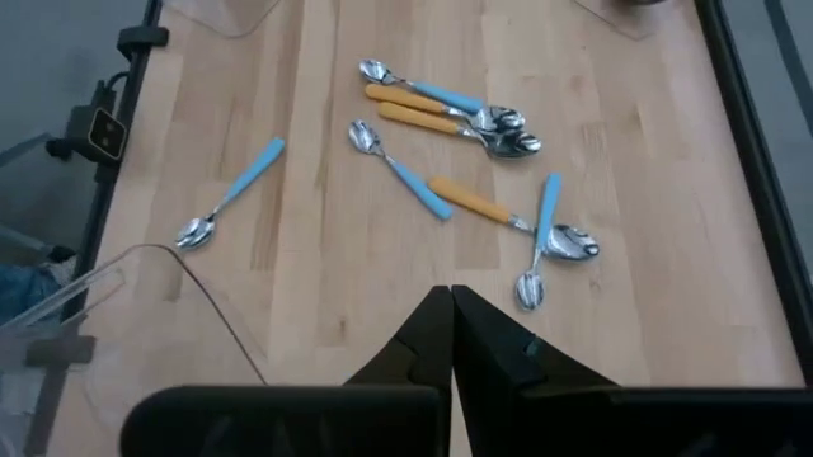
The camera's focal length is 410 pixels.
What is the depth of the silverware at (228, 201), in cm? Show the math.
Physical size ≈ 15.4 cm
Opposite edges: (181, 248), (284, 146)
Size in the image = √((284 − 181)² + (248 − 146)²) = 145 px
Depth = focal length × physical size ÷ size in the image = 410 × 15.4 ÷ 145 = 43.5 cm
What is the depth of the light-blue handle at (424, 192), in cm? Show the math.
Physical size ≈ 9.3 cm
Opposite edges: (390, 160), (449, 216)
Size in the image = √((449 − 390)² + (216 − 160)²) = 81 px
Depth = focal length × physical size ÷ size in the image = 410 × 9.3 ÷ 81 = 47.1 cm
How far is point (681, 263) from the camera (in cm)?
44.1
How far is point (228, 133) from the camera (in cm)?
47.4
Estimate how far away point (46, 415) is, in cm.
37.2
